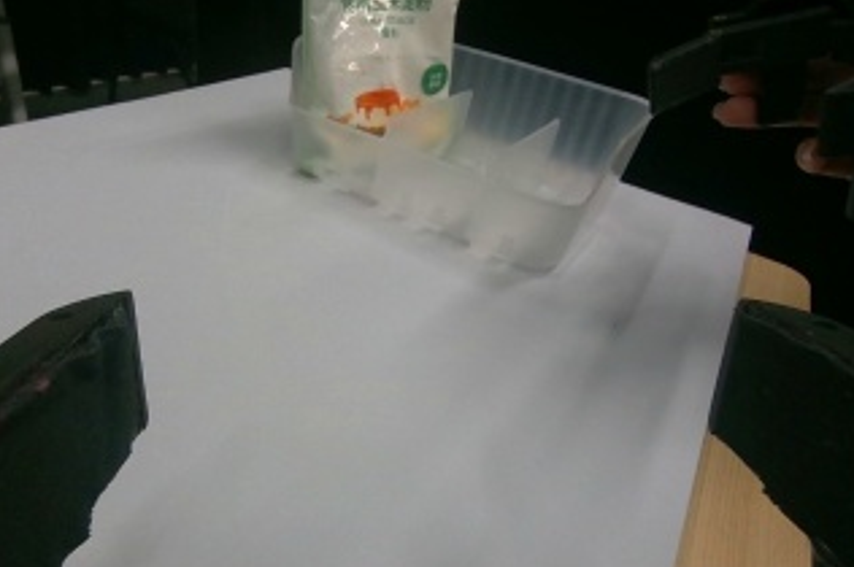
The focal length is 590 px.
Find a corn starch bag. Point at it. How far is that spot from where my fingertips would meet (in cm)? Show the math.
Where the fingertips would meet: at (423, 336), depth ≈ 11.4 cm
Corn starch bag: at (379, 17), depth ≈ 40.7 cm
Ahead = object depth - fingertip depth = 40.7 - 11.4 = 29.3 cm
Right of the fingertips ≈ -0.5 cm
Down from the fingertips ≈ -20.3 cm
Straight-line distance = √(ahead² + right² + down²) = √(29.3² + (-0.5)² + (-20.3)²) = 35.6 cm
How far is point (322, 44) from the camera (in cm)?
40.9
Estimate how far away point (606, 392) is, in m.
0.289
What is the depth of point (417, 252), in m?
0.374
